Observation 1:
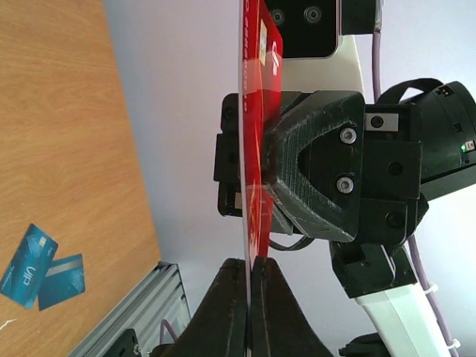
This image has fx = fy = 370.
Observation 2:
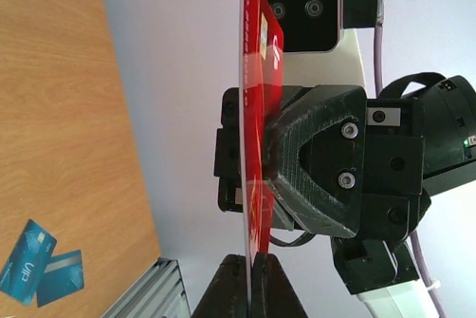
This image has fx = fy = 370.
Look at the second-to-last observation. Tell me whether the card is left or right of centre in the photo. left
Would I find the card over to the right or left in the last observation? left
